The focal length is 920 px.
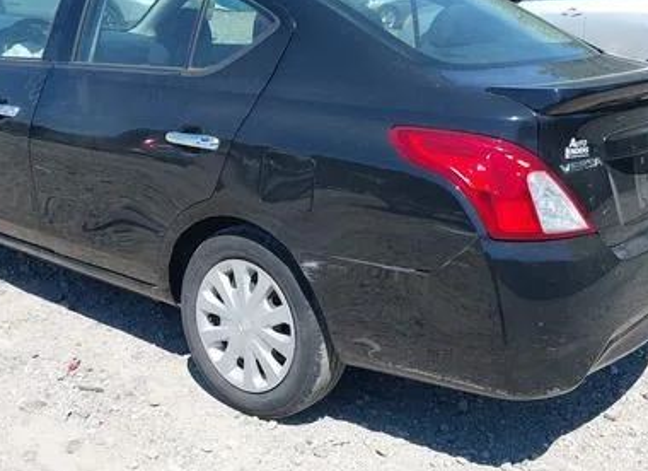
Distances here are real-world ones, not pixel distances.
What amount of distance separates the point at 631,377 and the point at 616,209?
1126mm

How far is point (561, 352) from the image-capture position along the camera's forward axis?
9.26ft

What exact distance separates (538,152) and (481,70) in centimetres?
46

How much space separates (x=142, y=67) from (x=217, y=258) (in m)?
0.81

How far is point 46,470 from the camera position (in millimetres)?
3093

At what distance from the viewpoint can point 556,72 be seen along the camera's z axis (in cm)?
316

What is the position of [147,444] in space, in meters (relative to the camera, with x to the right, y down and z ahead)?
(-0.61, 0.72, 3.26)

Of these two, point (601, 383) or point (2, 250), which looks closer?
point (601, 383)

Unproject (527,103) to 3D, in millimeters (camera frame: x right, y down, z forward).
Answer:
(607, -394, 2723)

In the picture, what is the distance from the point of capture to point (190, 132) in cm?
328

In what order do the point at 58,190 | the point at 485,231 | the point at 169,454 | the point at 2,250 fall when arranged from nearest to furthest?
the point at 485,231 < the point at 169,454 < the point at 58,190 < the point at 2,250

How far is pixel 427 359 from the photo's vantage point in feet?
9.62

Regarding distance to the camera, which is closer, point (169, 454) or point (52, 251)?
point (169, 454)

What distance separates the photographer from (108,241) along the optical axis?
3679mm

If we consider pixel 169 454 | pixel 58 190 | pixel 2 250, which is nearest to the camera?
pixel 169 454

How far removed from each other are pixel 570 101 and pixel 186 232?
1.47 meters

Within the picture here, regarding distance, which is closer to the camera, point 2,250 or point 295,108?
point 295,108

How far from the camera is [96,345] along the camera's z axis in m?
3.99

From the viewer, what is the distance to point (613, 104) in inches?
115

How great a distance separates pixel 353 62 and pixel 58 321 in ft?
6.60

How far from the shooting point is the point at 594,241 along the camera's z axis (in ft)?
9.29

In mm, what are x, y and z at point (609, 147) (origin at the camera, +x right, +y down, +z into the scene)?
(909, -280, 2918)

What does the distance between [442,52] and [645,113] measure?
72 cm
